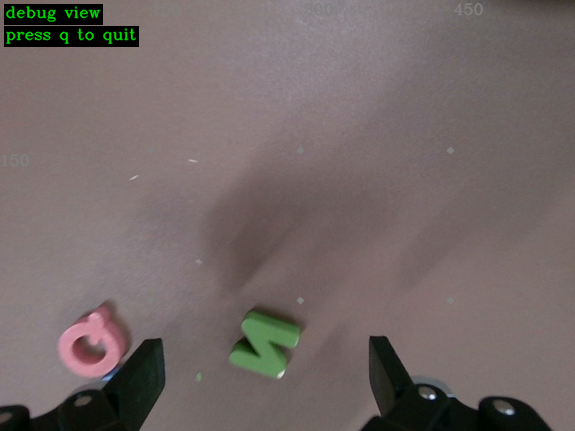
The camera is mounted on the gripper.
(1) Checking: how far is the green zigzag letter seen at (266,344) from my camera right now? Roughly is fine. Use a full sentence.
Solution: The image puts the green zigzag letter seen at (266,344) at a depth of 190 mm.
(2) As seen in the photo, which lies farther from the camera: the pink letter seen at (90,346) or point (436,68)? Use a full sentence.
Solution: Of the pink letter seen at (90,346) and point (436,68), the camera is farther from the pink letter seen at (90,346).
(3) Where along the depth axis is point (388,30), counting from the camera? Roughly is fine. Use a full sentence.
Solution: The range from the camera to point (388,30) is 161 mm.
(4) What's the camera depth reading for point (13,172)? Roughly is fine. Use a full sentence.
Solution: The distance between the lens and point (13,172) is 174 mm.
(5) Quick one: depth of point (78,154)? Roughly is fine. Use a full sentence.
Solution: Point (78,154) has a depth from the camera of 172 mm.
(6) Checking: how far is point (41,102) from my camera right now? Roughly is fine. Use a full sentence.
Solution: The estimated depth of point (41,102) from the camera is 167 mm.
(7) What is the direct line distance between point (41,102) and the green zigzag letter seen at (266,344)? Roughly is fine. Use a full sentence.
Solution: A string stretched from point (41,102) to the green zigzag letter seen at (266,344) would measure 167 mm.
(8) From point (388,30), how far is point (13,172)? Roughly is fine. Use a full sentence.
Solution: Point (388,30) and point (13,172) sit about 197 mm from each other.
